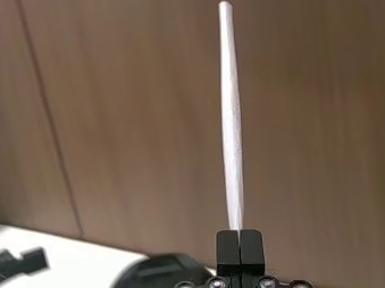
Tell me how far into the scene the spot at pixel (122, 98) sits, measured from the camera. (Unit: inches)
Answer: about 20.6 in
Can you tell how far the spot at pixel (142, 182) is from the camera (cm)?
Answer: about 55.7 cm
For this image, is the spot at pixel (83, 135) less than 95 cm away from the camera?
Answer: yes
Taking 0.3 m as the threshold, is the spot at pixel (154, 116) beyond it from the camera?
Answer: yes
